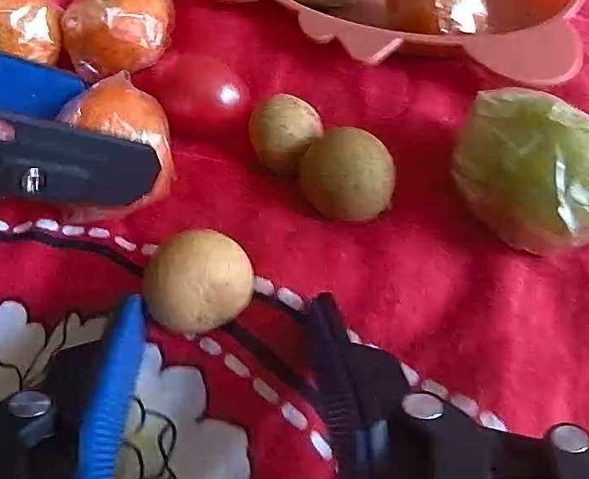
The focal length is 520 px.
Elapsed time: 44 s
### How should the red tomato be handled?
Gently, to avoid bruising it

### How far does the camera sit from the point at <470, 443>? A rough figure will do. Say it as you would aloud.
seven centimetres

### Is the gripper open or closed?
The gripper is open.

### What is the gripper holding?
Nothing yet

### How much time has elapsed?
44 seconds

